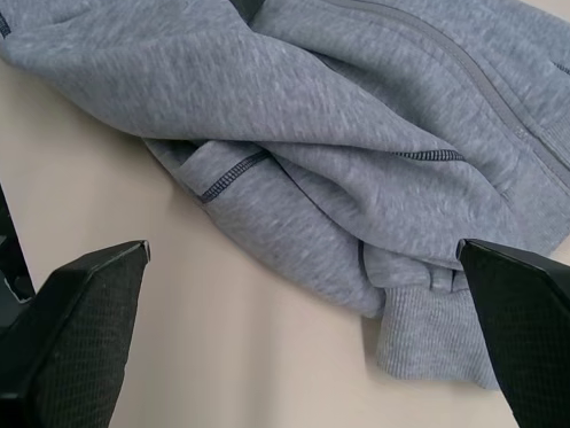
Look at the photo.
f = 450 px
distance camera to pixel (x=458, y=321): 20.7 cm
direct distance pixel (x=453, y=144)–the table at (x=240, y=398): 16.0 cm
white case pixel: White case not visible
